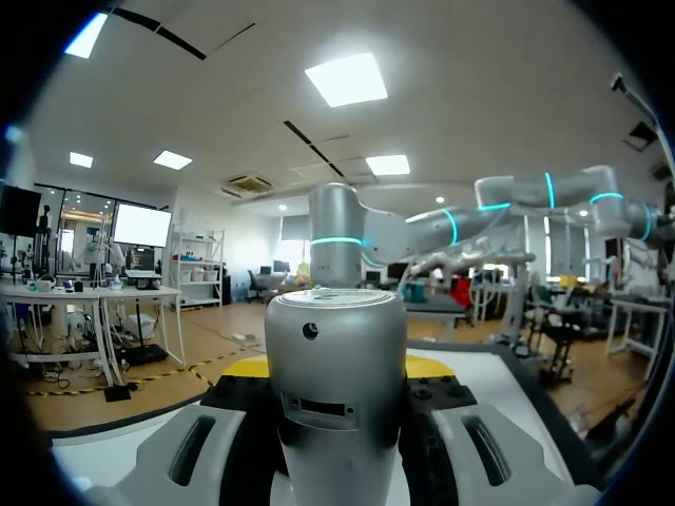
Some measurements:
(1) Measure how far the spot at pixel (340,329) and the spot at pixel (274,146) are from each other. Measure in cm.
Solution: ~319.9 centimeters
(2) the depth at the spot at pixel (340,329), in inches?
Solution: Its depth is about 2.5 inches.
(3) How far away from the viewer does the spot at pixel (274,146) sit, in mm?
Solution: Looks like 2679 millimeters.
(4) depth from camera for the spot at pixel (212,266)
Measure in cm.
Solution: Close to 450.0 centimeters.
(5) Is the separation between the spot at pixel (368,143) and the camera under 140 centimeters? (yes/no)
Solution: no
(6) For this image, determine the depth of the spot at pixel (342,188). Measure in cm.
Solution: Depth: 39.7 centimeters.
